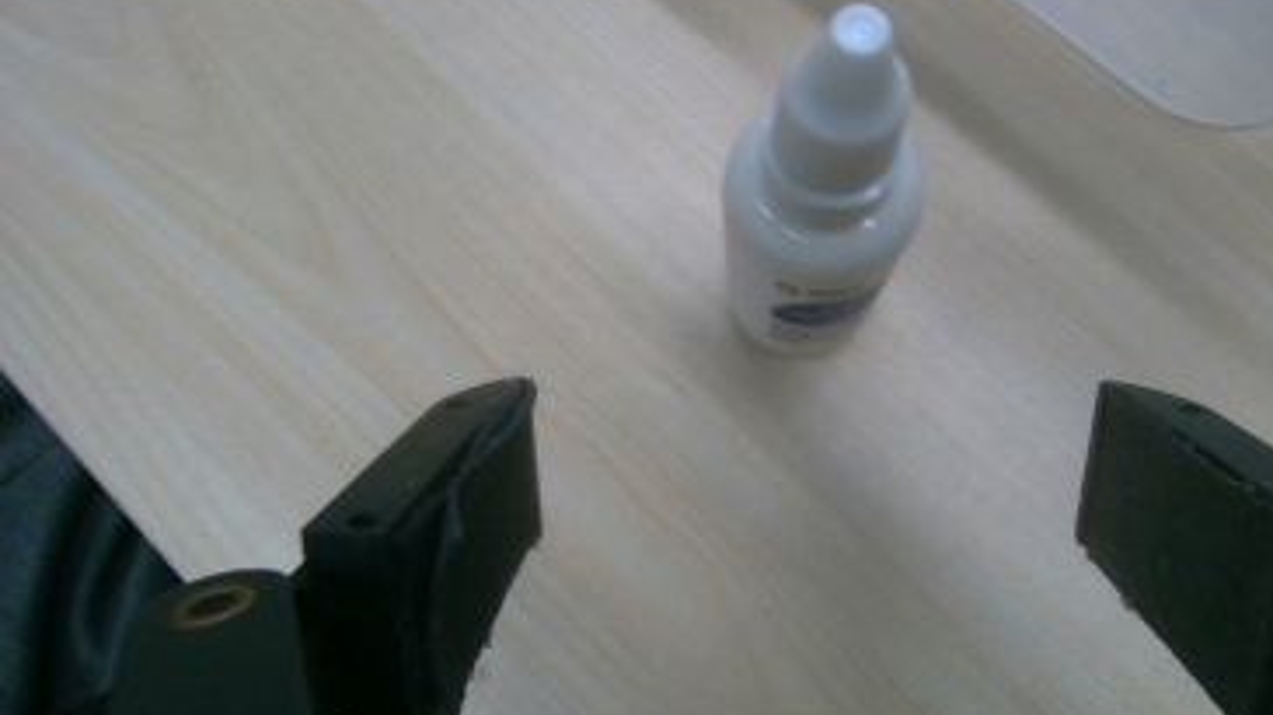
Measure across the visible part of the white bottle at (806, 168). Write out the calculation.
Real size: about 2.8 cm
Edge pixels: (748, 133), (912, 233)
Size in the image = sqrt((912 - 748)^2 + (233 - 133)^2) = 192 px
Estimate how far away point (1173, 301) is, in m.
0.163
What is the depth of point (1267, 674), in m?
0.068
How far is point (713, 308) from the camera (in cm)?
16.3
